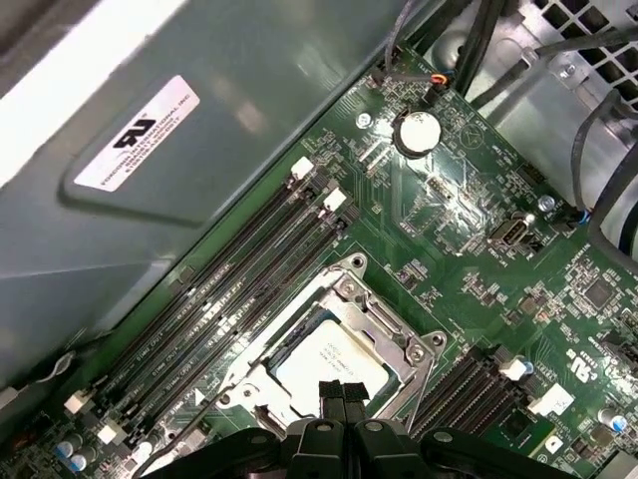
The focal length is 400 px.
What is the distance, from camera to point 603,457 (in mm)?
199

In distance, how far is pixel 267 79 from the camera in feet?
0.38

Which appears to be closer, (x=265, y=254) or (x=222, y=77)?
(x=222, y=77)

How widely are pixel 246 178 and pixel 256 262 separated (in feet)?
0.13

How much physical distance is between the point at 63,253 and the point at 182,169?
0.04m

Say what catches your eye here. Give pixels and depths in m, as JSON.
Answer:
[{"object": "cpu cover", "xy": [389, 323], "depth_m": 0.189}, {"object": "green board", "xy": [454, 214], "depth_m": 0.197}]

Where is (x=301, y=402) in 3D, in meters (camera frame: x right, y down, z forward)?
(-0.008, 0.075, 0.188)

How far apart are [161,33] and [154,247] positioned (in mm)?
102

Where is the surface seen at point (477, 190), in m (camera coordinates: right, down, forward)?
(0.079, -0.027, 0.197)

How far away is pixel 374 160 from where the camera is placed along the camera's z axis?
195 mm

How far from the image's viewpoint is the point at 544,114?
0.21 meters

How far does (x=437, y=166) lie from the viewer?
196 millimetres

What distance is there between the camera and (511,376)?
18.0cm

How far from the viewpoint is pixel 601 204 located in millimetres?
166

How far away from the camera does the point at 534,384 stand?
18.0cm

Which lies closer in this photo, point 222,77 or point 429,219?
point 222,77

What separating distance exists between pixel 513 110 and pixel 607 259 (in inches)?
3.60

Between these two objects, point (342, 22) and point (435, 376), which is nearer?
point (342, 22)
